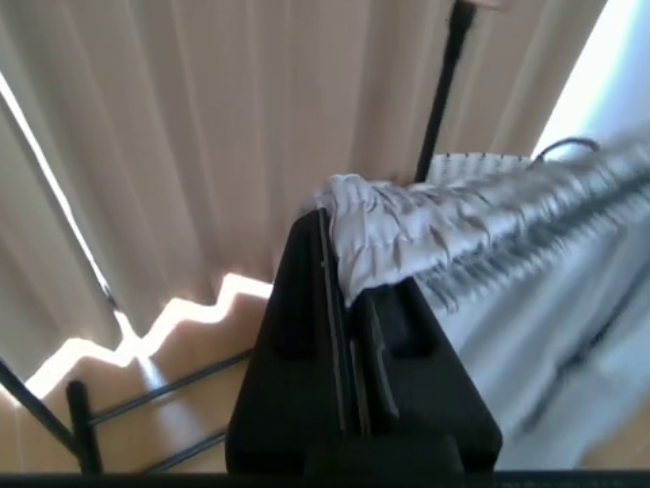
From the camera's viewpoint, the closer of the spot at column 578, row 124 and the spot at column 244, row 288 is the spot at column 244, row 288.
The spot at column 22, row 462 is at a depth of 35.9 inches.
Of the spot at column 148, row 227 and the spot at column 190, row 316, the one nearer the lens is the spot at column 148, row 227.
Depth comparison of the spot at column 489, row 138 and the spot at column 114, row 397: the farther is the spot at column 489, row 138.
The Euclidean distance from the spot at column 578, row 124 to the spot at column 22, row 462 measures 67.6 inches.
